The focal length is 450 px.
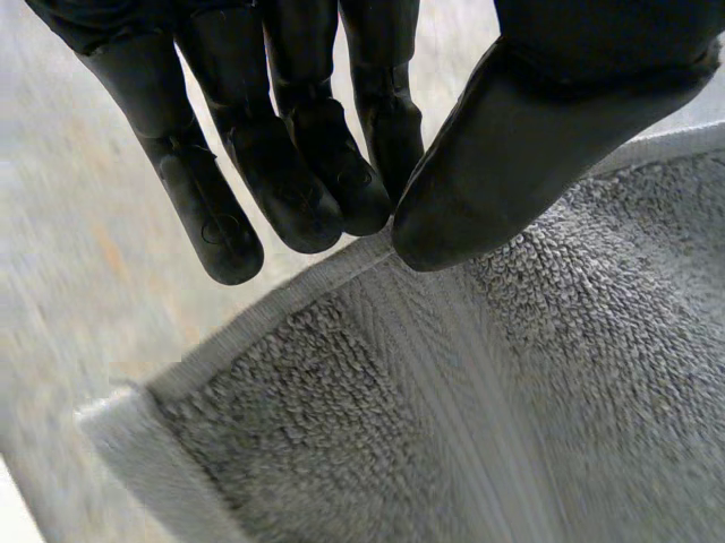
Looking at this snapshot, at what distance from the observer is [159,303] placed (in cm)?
63.7

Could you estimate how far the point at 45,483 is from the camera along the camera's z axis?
1.896ft

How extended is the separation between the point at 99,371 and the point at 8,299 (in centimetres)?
15.9

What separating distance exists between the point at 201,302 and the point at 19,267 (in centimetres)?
24.8

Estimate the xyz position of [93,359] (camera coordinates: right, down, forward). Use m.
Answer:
(-0.372, 0.116, 0.608)

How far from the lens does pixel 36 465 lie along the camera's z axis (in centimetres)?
57.9

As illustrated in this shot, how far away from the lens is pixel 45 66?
641 millimetres

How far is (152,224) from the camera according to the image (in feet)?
2.147

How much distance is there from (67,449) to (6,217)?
332 millimetres

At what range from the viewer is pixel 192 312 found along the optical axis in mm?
642

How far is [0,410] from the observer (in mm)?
580

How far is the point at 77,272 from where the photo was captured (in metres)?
0.625

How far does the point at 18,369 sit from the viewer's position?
592 mm

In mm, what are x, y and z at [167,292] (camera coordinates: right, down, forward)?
(-284, 25, 641)

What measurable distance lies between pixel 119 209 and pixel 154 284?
0.124 metres

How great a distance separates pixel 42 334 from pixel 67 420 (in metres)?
0.123

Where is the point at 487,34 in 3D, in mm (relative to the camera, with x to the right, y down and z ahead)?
(241, -469, 858)

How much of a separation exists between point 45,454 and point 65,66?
21.61 inches
